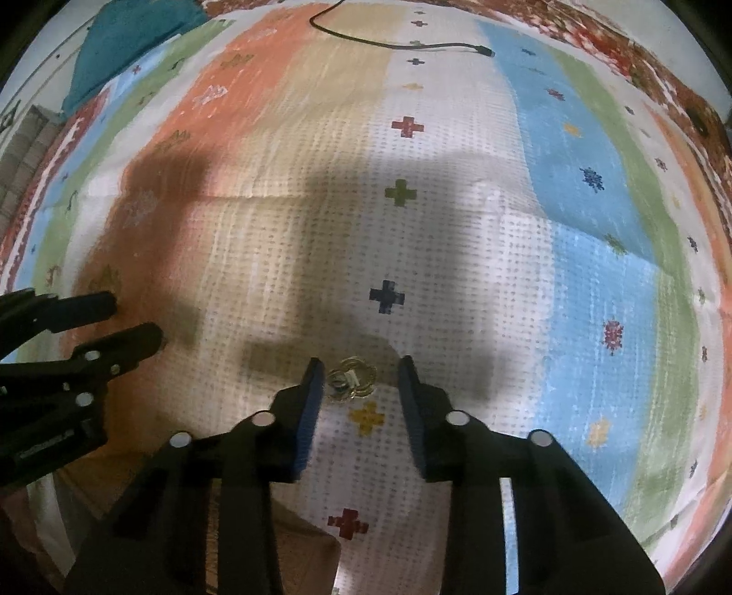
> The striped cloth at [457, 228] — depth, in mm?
133 mm.
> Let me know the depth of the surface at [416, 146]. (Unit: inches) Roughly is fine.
6 in.
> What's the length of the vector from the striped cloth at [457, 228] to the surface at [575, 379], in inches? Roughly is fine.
4 in.
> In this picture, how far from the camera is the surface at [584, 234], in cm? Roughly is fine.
13 cm.
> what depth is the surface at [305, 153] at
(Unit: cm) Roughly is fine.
15 cm.
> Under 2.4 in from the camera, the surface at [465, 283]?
No.
